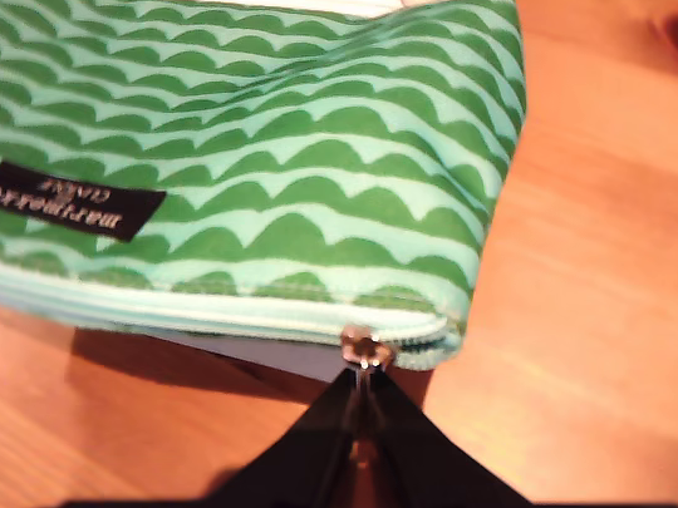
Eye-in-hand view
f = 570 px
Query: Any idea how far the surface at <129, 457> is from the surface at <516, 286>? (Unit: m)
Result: About 0.140 m.
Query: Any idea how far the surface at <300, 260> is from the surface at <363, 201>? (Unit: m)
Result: About 0.019 m.
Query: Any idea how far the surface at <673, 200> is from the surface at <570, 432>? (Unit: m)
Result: About 0.096 m.
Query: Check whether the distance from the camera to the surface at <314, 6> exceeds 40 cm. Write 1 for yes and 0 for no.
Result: 0
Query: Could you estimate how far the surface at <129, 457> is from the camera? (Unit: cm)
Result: About 18.3 cm.
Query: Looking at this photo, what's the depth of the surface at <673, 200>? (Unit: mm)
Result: About 205 mm.
